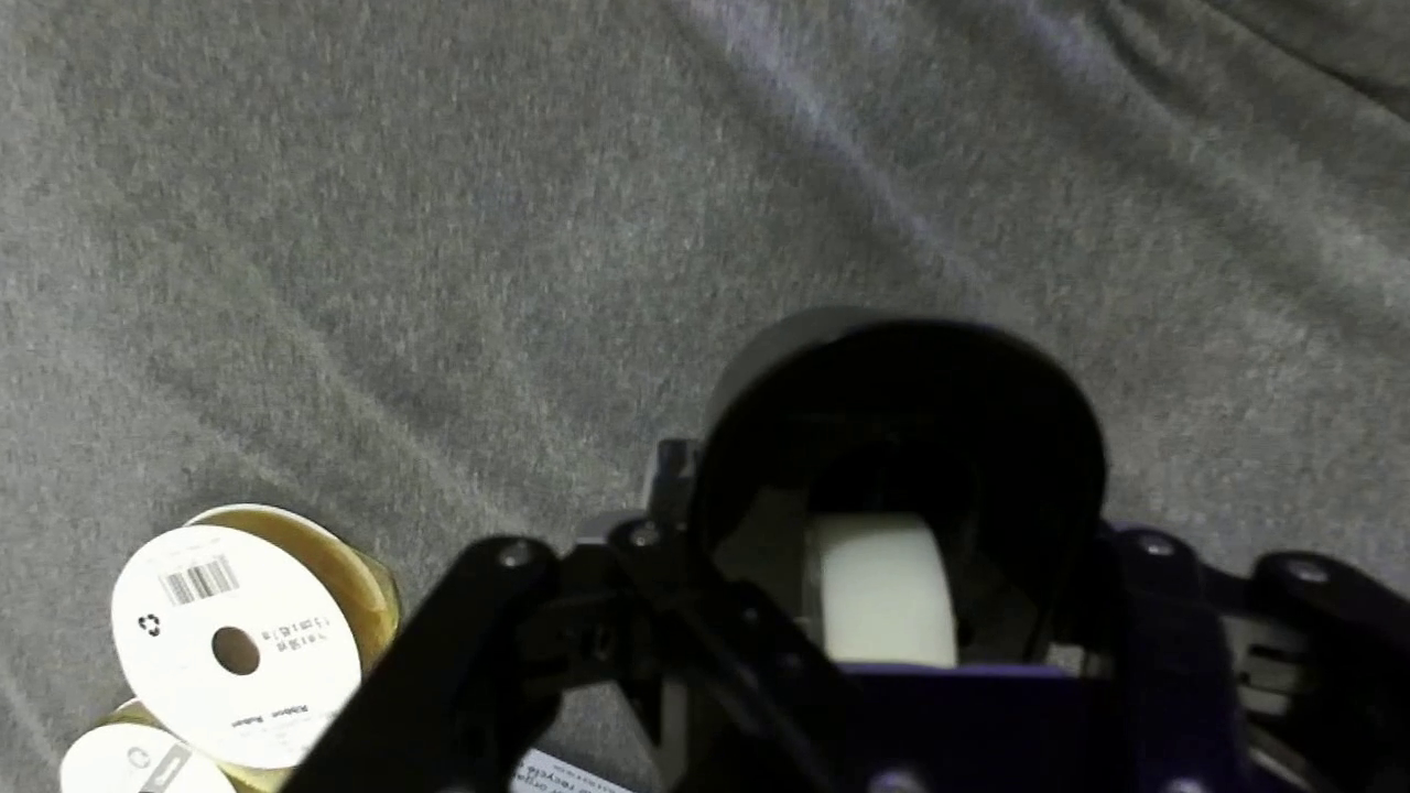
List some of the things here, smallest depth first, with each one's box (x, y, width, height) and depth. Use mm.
1. gold ribbon spool: [184, 503, 217, 290]; 303 mm
2. gold ribbon spool: [79, 698, 179, 95]; 333 mm

